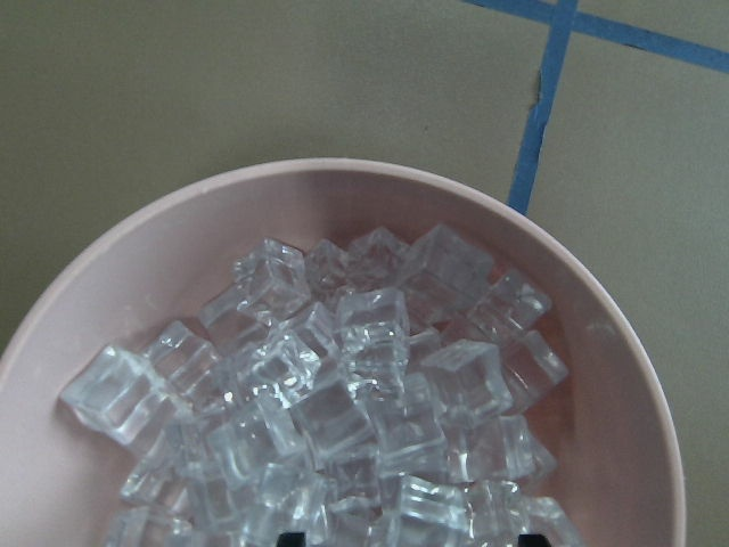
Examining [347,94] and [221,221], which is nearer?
[221,221]

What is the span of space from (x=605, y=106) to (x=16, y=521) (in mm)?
283

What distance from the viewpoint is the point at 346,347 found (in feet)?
0.60

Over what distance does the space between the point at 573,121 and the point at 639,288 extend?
0.279ft

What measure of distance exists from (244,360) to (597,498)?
0.13 meters

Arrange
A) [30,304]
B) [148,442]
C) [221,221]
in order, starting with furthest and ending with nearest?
[30,304]
[148,442]
[221,221]

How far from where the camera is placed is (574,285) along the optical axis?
0.511ft

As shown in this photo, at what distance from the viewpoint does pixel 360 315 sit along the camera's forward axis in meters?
0.19

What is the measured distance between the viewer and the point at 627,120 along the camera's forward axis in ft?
0.82

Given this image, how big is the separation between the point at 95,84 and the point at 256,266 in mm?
128

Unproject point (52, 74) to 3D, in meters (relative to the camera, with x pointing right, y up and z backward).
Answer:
(-0.145, 0.092, -0.244)

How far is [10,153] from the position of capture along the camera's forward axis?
242mm

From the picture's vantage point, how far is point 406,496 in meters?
0.18

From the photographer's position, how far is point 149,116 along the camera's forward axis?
244mm

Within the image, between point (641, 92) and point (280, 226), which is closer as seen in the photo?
point (280, 226)

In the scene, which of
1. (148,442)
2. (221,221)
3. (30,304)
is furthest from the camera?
(30,304)

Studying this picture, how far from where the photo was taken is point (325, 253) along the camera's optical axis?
0.20 meters

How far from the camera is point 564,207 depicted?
0.814ft

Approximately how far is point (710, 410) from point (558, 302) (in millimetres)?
138

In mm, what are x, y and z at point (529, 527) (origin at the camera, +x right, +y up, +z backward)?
(58, -91, -187)

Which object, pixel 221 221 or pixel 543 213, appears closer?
pixel 221 221

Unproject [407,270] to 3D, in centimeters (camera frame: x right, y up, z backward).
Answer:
(1.5, 0.0, -19.0)

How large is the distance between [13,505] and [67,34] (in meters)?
0.20
